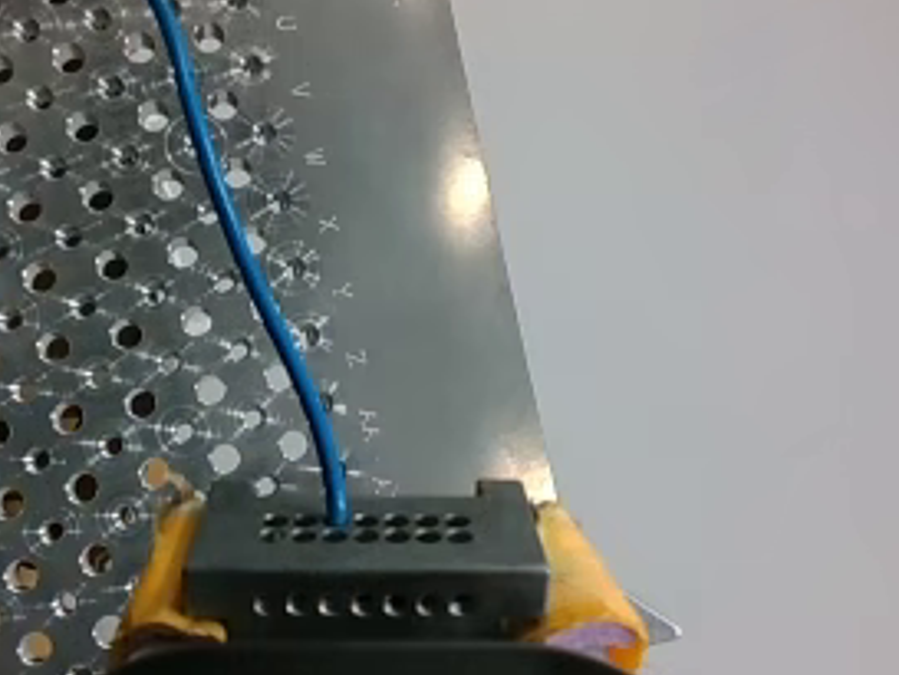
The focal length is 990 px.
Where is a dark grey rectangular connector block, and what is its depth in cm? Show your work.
Position in the image: (436, 571)
Edge pixels: (189, 559), (541, 559)
Span in the image = 541 - 189 = 352 px
Real span ~ 4.0 cm
Distance = focal length * real span / span in the image = 990 * 4.0 / 352 = 11.2 cm
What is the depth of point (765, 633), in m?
0.299
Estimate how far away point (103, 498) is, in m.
0.275
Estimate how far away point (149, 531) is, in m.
0.276
